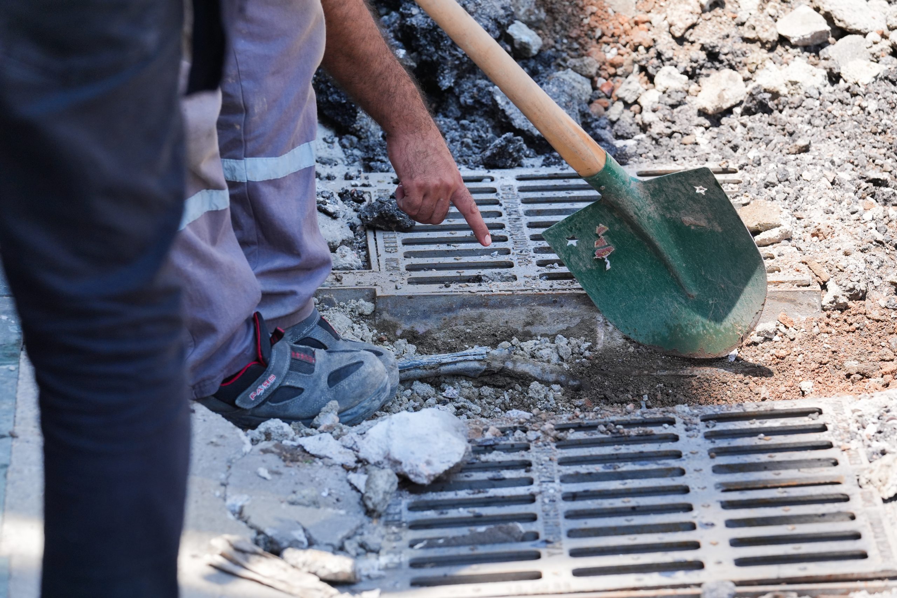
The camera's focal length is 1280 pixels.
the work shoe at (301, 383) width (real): 10cm
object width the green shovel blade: 26cm
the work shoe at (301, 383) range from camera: 163cm
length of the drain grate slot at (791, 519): 15cm
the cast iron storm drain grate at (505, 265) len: 75cm
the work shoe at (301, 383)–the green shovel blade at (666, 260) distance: 59cm
